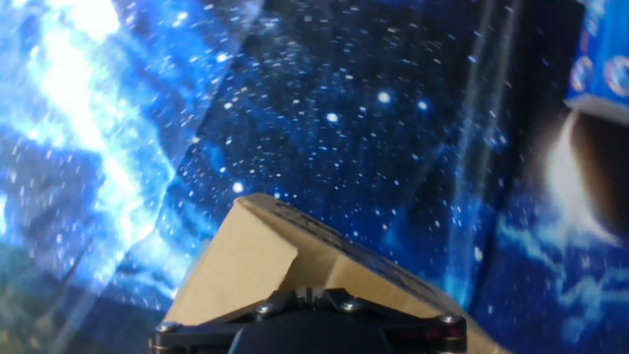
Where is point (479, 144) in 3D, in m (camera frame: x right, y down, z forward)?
(0.153, -0.027, 0.420)

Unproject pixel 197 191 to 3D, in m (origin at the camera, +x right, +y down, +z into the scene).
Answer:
(-0.112, 0.017, 0.416)

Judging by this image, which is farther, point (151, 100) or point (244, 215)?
point (151, 100)

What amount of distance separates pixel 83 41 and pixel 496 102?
1.270 feet

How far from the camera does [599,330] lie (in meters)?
0.435

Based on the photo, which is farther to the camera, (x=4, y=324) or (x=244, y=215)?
(x=4, y=324)

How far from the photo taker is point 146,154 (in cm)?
41.4

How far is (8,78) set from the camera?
1.335ft

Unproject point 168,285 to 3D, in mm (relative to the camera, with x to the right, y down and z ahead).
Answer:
(-139, 105, 416)

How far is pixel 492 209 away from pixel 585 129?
12.1cm

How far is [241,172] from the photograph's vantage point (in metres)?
0.417

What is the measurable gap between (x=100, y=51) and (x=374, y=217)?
11.71 inches

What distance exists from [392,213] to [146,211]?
231 millimetres

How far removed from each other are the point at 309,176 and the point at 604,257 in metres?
0.299

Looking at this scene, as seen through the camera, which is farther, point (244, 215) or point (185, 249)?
point (185, 249)

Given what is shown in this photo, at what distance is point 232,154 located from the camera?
1.367 feet

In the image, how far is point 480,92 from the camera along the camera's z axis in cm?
42.1

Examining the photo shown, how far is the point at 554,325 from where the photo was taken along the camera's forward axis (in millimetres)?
432

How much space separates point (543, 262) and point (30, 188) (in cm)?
48.7

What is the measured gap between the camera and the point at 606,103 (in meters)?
0.394

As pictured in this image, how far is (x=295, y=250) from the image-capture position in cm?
25.0
